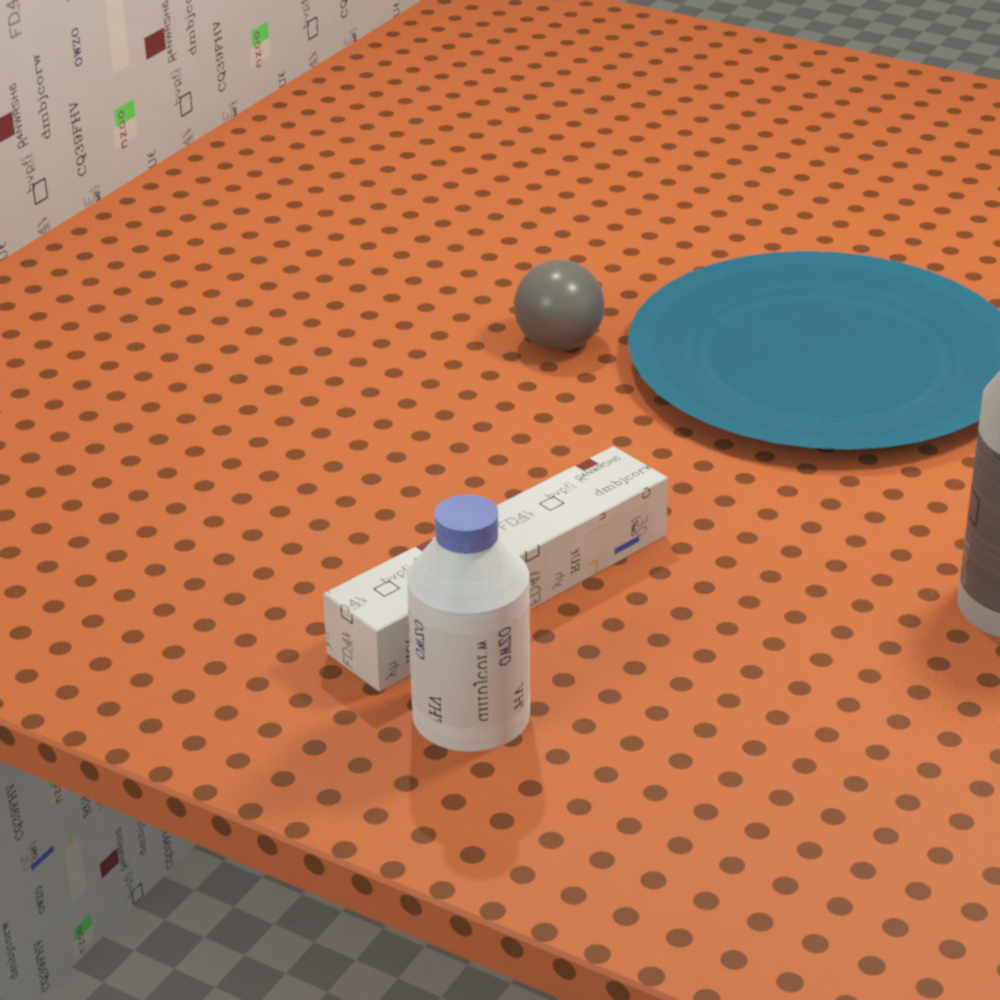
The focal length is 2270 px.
the ball @ (559, 305) → the box @ (538, 527) length	0.23m
straight-line distance the plate @ (819, 349) to the bottle @ (469, 631)	0.44m
closer: the plate @ (819, 349) or the bottle @ (469, 631)	the bottle
